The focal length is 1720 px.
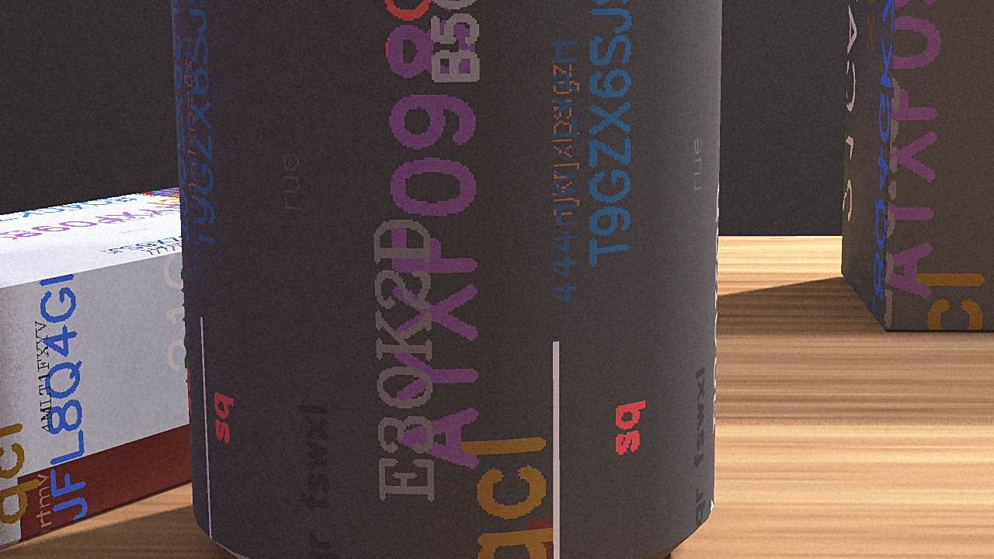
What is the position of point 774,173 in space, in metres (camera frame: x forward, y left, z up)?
(0.785, -0.127, 0.048)

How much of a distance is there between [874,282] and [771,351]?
0.134 feet

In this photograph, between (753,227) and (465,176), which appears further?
(753,227)

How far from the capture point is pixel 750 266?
44.2 centimetres

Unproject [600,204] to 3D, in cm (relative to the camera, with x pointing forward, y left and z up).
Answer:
(20.1, -1.2, 0.9)

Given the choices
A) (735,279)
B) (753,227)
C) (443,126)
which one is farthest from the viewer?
(753,227)

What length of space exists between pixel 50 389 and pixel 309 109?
6.9cm

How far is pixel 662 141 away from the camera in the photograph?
0.21 meters

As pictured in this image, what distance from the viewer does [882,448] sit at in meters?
0.28

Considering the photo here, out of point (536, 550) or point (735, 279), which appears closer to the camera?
point (536, 550)

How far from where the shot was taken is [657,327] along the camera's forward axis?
21.0cm

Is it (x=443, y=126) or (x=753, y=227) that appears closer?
(x=443, y=126)

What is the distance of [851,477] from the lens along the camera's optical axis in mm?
266

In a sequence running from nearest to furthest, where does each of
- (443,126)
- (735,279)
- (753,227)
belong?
(443,126)
(735,279)
(753,227)

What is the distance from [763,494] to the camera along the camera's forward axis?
257mm

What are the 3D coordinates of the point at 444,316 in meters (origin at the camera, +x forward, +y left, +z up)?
(0.198, 0.006, -0.004)

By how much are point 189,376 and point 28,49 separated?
58.2 centimetres

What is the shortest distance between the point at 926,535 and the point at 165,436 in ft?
0.37

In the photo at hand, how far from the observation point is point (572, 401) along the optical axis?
204 mm

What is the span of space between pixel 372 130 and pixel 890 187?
0.19m

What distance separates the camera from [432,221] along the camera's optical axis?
7.74 inches

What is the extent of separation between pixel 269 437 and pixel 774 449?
0.10 meters

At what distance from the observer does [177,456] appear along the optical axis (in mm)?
262
